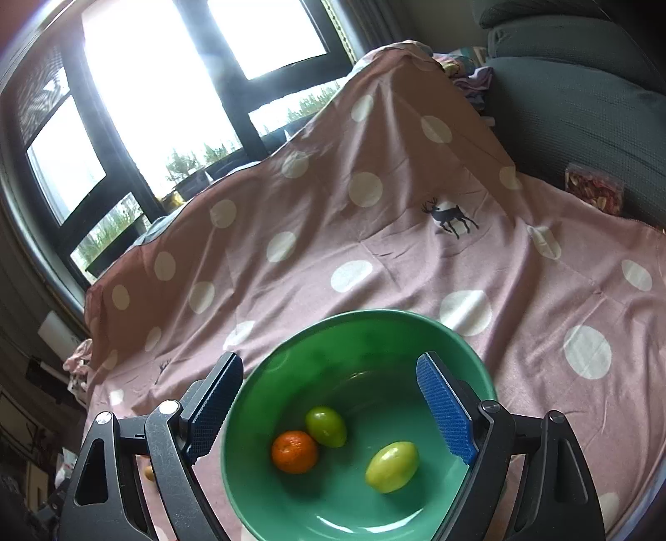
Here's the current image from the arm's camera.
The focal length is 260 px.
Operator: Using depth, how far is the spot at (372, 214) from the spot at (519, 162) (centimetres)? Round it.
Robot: 35 cm
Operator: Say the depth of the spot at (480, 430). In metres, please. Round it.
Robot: 0.06 m
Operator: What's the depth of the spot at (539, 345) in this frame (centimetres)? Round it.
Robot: 20 cm
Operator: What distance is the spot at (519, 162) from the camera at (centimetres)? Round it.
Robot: 38 cm
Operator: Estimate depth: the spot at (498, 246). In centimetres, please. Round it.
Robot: 33 cm
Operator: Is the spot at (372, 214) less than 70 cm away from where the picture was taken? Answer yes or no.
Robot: yes
